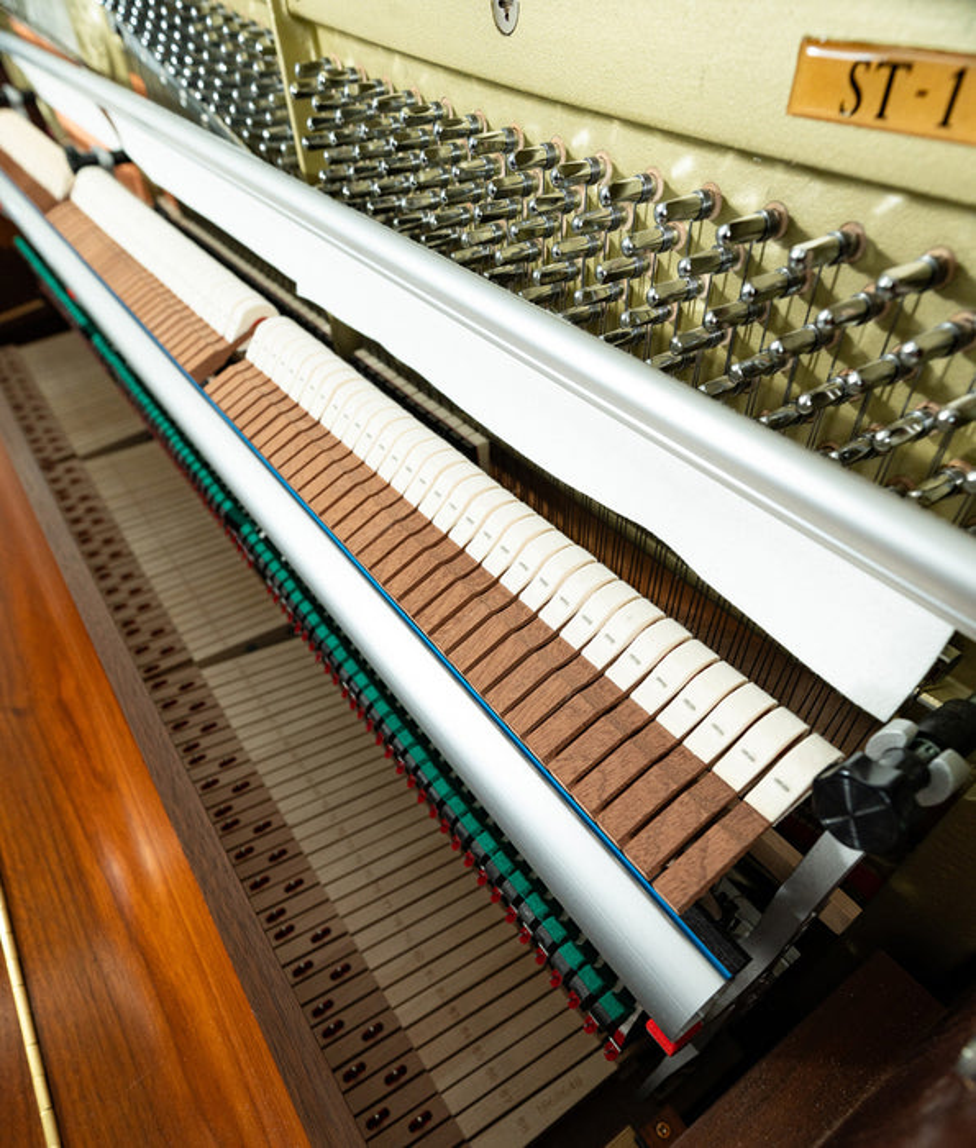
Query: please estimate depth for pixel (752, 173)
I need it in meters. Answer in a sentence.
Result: The z-distance from the camera to pixel (752, 173) is 0.275 m.
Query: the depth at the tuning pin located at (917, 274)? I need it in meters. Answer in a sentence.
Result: In camera coordinates, the tuning pin located at (917, 274) has a depth of 0.232 m.
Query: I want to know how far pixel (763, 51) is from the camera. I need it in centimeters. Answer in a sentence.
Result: Pixel (763, 51) appears at a camera distance of 24.2 cm.
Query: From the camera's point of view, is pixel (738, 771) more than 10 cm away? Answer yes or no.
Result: Yes.
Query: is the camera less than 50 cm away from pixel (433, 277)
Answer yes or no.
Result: Yes.
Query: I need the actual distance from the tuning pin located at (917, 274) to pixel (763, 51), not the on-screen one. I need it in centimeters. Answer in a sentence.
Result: Going straight from the tuning pin located at (917, 274) to pixel (763, 51) covers 7.6 cm.
